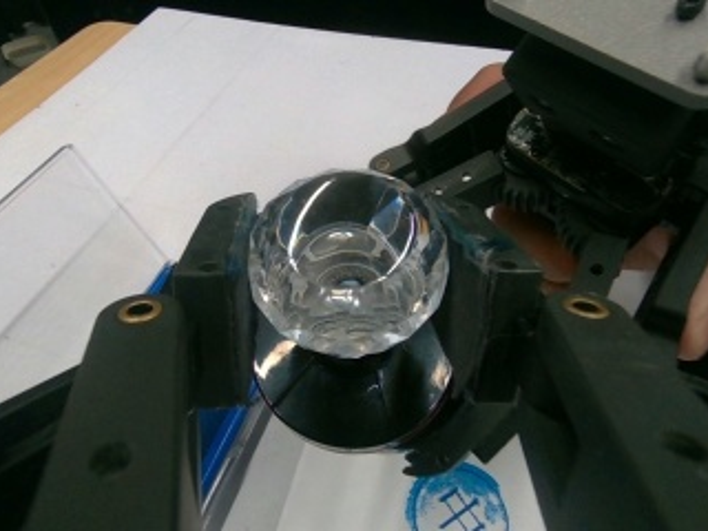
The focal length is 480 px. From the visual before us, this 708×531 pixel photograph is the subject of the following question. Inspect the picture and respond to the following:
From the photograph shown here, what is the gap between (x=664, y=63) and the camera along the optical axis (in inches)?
3.63

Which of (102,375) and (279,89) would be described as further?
(279,89)

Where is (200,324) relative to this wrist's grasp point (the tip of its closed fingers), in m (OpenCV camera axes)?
(-0.021, 0.014, -0.029)

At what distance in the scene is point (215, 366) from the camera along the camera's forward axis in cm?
8.1

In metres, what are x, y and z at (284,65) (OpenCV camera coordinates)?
(-0.066, -0.188, 0.447)

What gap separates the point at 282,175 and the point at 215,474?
0.212m

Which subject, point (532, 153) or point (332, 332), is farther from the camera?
point (532, 153)

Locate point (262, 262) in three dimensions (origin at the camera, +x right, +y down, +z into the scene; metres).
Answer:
(-0.017, -0.001, 0.090)

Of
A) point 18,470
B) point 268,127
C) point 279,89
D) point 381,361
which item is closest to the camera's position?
point 18,470

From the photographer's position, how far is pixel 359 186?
9.3 cm

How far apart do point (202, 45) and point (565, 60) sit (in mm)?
443

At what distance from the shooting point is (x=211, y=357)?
8.1cm

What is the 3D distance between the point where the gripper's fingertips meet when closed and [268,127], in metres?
0.303

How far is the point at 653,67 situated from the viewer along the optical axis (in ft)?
0.304

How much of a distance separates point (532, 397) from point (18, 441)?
0.077m

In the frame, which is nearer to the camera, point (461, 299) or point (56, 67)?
point (461, 299)

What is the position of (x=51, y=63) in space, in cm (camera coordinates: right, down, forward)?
(-31.8, -21.4, 47.9)

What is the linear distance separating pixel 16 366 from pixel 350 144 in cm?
26.4

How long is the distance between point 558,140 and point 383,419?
103 millimetres

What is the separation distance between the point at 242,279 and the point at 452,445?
80 mm

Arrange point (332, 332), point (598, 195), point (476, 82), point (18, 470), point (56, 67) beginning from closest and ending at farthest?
point (18, 470)
point (332, 332)
point (598, 195)
point (476, 82)
point (56, 67)

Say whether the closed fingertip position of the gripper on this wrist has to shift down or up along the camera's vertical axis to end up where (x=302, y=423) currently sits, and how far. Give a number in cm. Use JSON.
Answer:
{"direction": "down", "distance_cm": 3.8}

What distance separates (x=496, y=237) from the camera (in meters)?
0.091

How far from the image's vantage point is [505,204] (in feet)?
0.553

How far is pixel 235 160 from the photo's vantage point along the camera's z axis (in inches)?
14.02

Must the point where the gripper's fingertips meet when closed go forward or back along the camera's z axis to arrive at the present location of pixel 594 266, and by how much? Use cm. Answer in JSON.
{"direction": "forward", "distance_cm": 3.6}

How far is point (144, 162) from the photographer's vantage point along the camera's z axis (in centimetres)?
35.4
